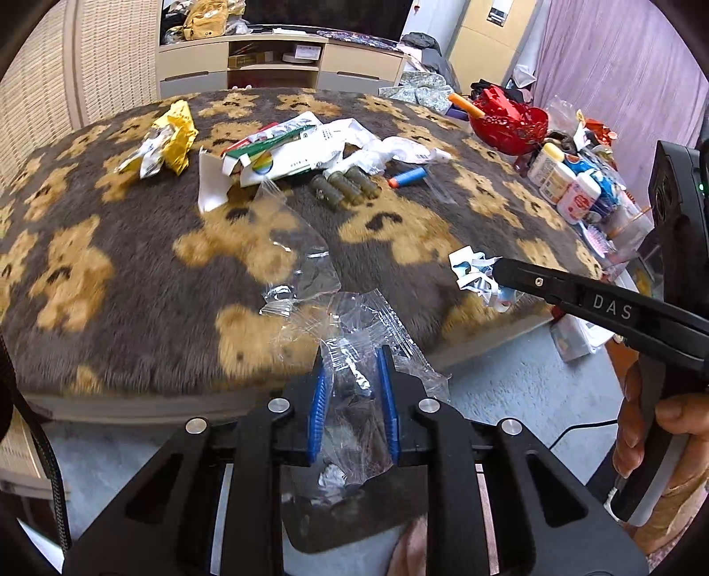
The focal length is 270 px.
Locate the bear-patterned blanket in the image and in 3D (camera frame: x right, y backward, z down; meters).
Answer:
(133, 266), at (-0.174, -0.161, -0.014)

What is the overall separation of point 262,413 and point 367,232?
188 mm

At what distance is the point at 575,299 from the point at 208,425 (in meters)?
0.145

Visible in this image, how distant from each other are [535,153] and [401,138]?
0.424 metres

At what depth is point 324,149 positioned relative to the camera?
0.248m

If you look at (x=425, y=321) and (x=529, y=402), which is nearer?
(x=425, y=321)

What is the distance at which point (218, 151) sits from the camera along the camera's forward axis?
26.6 centimetres

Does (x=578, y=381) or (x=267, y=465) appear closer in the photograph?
(x=267, y=465)

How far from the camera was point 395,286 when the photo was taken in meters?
0.209

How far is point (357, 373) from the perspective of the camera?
127 mm

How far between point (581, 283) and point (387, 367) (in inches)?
3.51

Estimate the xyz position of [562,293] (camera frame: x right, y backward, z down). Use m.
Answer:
(0.097, -0.100, 0.004)

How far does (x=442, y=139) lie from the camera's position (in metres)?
0.433

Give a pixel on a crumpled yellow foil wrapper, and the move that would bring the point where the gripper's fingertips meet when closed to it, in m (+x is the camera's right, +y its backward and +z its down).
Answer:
(175, 141), offset (-0.169, -0.058, -0.170)

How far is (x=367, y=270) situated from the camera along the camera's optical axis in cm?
21.1

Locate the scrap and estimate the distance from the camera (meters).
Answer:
(474, 275), 0.189 meters

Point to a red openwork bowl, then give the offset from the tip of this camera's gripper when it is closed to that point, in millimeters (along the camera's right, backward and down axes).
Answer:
(510,124), offset (339, -320, -386)

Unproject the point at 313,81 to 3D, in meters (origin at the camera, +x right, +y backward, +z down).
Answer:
(-0.244, -1.247, -1.178)

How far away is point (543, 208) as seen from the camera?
383mm

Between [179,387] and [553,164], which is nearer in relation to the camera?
[179,387]

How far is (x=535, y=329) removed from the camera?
0.761 meters

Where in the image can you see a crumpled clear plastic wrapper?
(355, 324)
